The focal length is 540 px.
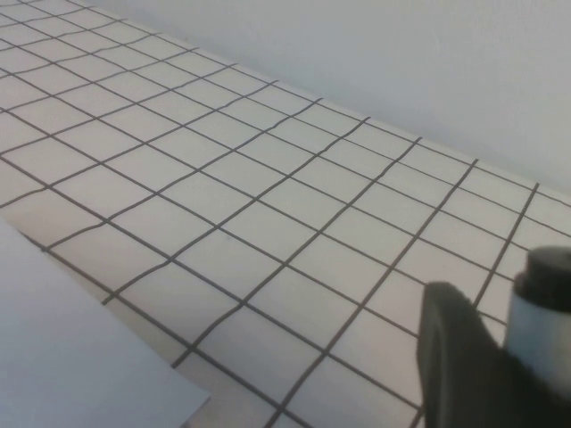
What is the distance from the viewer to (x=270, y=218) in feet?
1.072

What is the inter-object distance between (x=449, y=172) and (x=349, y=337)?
0.663 feet

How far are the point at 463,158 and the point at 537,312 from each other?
1.145ft

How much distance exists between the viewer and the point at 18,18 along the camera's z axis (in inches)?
20.70

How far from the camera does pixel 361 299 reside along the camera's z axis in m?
0.284

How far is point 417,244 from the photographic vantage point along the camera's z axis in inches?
13.13

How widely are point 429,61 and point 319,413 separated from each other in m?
0.299

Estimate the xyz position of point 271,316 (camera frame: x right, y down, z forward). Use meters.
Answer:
(-0.003, 0.047, 0.263)

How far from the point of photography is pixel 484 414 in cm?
6.8

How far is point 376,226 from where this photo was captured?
1.116 ft

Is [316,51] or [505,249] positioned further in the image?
[316,51]

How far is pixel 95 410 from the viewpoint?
174 mm

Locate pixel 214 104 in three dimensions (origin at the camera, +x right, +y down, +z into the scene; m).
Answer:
(-0.052, -0.094, 0.437)

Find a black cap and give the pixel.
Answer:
[550,278]

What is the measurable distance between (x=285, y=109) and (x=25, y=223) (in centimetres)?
23.7

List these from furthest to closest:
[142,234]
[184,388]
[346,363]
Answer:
[142,234], [346,363], [184,388]

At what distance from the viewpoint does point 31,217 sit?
0.959 ft

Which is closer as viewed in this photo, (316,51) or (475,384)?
(475,384)
